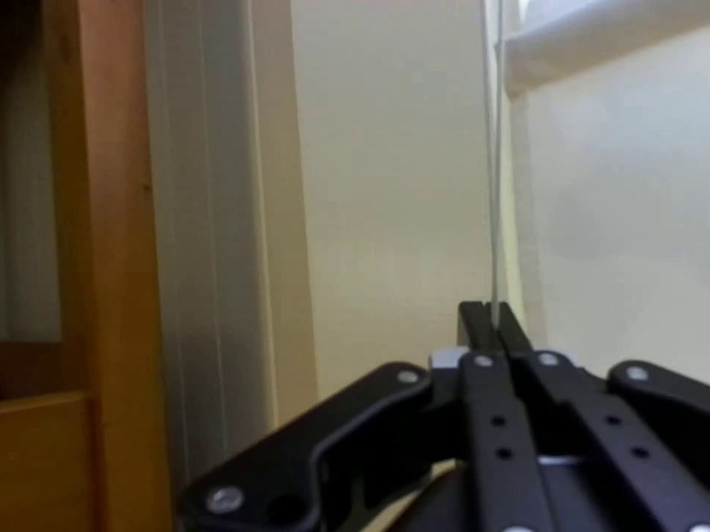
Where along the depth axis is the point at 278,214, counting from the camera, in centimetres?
Approximately 40.1 cm.
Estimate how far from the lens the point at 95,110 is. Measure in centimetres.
About 35.4 cm.
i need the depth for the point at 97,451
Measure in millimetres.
Close to 348 mm.
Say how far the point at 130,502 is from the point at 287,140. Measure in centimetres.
Approximately 25.9 cm.
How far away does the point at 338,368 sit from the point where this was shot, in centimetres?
About 32.4 cm from the camera.
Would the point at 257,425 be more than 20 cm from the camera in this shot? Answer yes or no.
yes
